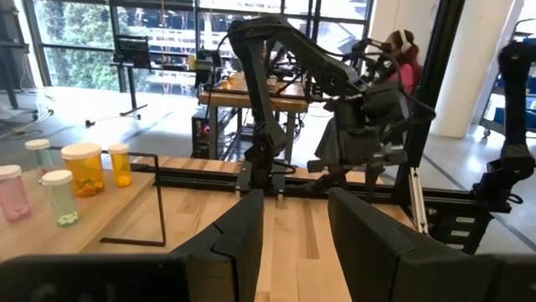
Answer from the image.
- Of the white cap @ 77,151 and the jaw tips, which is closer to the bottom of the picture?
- The jaw tips are nearer the bottom of the picture than the white cap @ 77,151.
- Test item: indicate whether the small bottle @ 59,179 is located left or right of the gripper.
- The answer is left.
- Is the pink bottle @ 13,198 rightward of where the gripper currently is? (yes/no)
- no
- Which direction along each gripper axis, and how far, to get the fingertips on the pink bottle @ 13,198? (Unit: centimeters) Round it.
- Move the gripper 31cm to the left, 10cm down and 18cm forward.
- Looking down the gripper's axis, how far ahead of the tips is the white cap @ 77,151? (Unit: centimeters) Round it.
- That'd be 24cm.
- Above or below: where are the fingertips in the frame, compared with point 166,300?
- In the frame, the fingertips are above point 166,300.
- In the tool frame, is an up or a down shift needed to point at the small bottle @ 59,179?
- Move down.
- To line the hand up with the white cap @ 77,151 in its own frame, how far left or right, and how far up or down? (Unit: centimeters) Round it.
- Aligning the claw with the white cap @ 77,151 in the end effector's frame takes 27cm to the left and 6cm down.
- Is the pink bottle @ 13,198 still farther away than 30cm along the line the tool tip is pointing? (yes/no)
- no
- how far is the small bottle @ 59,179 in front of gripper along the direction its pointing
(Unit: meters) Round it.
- Something like 0.17m.
